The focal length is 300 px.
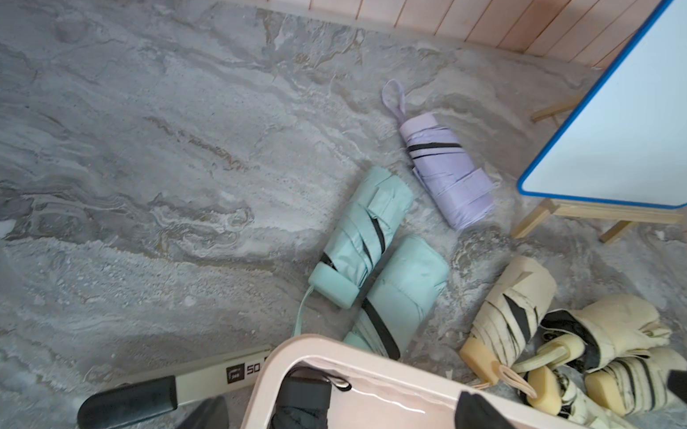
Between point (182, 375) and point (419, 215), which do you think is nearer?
point (182, 375)

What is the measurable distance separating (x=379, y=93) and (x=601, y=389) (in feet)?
1.573

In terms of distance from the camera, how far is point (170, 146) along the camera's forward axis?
344 millimetres

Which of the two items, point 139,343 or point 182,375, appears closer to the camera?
point 182,375

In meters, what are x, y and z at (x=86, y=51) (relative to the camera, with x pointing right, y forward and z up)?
(-0.293, 0.354, 0.173)

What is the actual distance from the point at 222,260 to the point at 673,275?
0.724 m

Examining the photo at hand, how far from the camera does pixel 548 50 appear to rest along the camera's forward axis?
0.597 metres

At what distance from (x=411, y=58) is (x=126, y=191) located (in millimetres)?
430

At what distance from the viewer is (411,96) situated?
0.464 m

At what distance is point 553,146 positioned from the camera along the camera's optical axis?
1.014 ft

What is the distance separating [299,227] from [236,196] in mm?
79

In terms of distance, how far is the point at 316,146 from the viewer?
15.49 inches

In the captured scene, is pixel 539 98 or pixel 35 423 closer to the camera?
pixel 35 423

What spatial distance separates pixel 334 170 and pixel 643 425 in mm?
543

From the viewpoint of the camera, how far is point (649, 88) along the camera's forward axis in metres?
0.276

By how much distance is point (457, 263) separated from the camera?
0.395m

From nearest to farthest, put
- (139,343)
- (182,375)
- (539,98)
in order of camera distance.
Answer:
(182,375) < (139,343) < (539,98)

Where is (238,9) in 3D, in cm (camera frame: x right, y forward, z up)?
(-14.4, 42.9, 26.0)

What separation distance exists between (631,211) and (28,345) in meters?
0.677

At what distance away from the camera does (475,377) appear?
353mm

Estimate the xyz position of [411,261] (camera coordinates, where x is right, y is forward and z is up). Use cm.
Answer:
(7.7, 33.6, -5.2)

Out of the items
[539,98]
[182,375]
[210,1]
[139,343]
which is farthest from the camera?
[539,98]

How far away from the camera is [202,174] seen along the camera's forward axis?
342 mm
